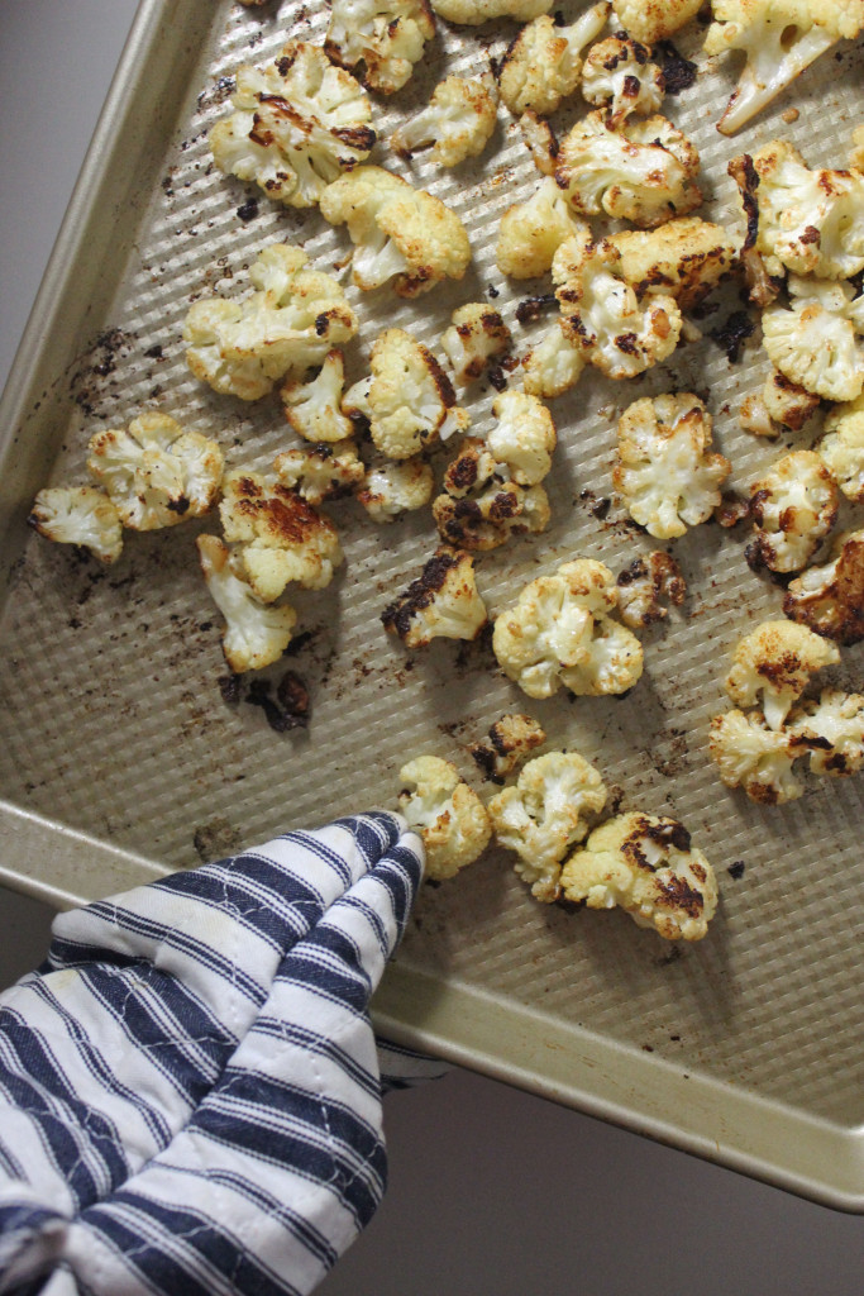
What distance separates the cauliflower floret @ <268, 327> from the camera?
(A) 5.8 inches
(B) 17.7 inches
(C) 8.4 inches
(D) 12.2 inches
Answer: B
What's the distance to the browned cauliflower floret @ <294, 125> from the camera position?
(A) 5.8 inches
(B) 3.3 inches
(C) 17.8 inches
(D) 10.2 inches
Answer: C
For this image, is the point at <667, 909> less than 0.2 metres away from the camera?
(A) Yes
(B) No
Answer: B
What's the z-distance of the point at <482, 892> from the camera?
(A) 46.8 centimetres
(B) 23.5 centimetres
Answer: A
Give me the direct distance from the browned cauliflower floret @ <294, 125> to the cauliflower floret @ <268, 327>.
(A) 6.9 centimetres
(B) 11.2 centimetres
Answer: A
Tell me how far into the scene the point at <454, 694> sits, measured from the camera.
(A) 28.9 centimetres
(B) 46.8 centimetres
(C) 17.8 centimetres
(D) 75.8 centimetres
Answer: B
